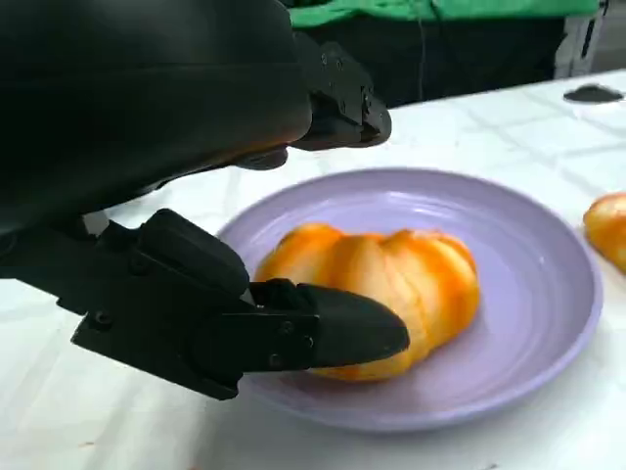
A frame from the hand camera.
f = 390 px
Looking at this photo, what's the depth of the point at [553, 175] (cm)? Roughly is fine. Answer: approximately 30 cm
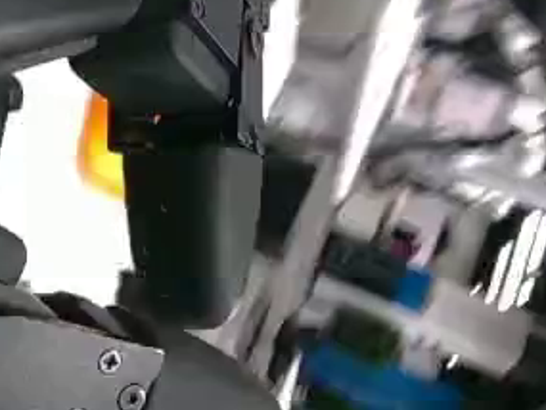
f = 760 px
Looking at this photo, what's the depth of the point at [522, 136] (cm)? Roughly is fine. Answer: approximately 254 cm
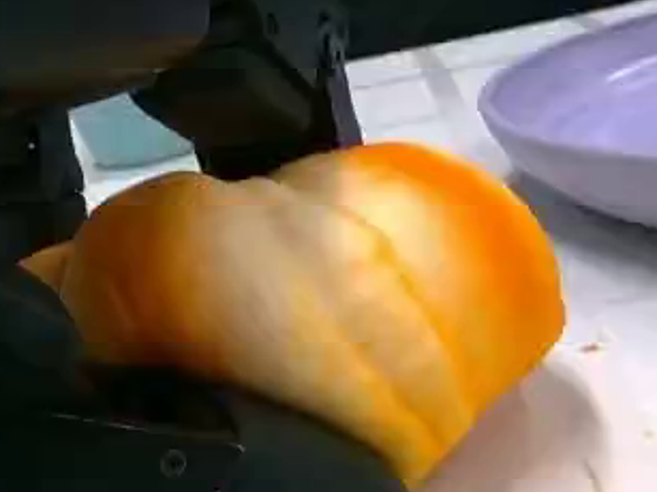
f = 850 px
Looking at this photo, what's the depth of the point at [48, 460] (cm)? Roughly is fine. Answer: approximately 9 cm
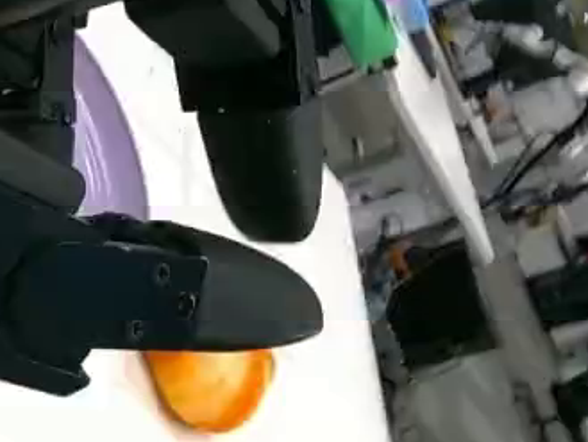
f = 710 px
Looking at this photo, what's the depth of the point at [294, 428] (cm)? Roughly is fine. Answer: approximately 53 cm
